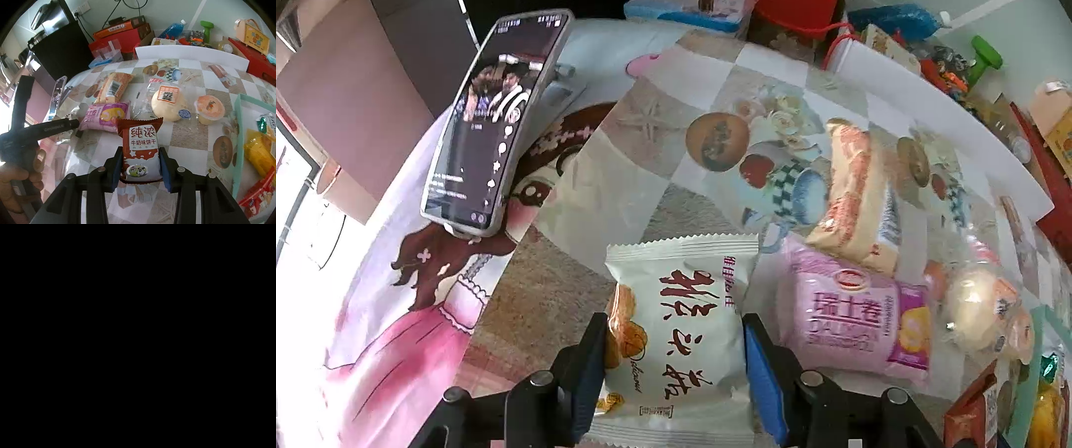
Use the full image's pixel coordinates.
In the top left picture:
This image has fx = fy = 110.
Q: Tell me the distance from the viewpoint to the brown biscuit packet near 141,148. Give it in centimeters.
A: Depth: 10.6 cm.
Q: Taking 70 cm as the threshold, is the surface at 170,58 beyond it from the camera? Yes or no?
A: no
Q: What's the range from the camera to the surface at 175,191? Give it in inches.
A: Its depth is about 2.4 in.
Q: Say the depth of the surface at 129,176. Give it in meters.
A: It's 0.091 m away.
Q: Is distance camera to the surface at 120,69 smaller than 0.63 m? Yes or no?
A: yes
